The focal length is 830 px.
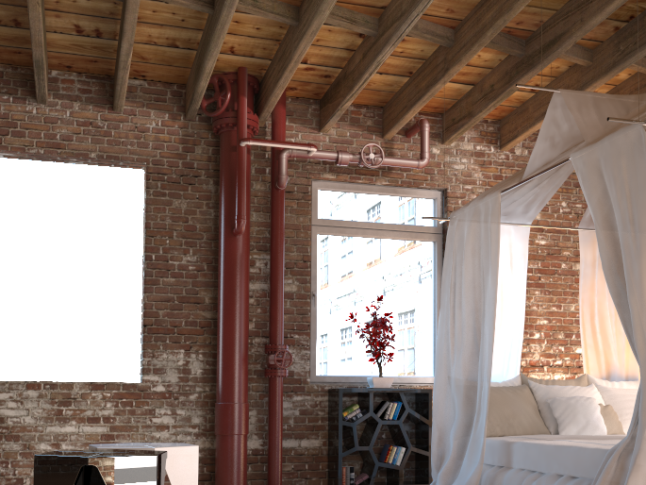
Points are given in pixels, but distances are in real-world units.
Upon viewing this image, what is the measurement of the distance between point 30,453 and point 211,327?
1731 mm

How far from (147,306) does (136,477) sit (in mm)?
3387

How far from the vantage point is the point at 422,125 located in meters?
7.37

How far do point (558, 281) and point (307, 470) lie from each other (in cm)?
301

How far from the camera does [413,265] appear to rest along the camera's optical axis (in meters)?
7.63

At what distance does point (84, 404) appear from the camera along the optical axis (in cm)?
649

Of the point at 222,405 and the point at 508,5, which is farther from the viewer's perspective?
the point at 222,405

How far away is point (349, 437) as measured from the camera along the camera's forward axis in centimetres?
687

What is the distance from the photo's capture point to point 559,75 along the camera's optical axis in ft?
23.3

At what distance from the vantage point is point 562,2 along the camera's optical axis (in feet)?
19.7

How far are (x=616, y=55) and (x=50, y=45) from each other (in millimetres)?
4216

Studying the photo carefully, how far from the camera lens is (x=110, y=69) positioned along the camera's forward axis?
6.91m

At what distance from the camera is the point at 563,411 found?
5.79 m

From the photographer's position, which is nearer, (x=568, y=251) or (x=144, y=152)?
(x=144, y=152)

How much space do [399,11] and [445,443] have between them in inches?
118

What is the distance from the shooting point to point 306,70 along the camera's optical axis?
6963 millimetres

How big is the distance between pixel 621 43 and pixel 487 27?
119cm

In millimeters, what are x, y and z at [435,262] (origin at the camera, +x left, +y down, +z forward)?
(-1031, 190, 7695)

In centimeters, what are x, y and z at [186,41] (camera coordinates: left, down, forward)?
(103, -148, 648)

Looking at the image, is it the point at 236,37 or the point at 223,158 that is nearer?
the point at 236,37

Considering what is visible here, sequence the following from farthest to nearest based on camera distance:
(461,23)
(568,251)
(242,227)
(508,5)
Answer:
1. (568,251)
2. (242,227)
3. (461,23)
4. (508,5)

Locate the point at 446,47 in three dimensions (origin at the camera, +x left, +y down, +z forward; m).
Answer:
(-0.91, -1.43, 6.45)

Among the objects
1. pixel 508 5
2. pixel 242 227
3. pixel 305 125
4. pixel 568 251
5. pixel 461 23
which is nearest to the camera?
pixel 508 5
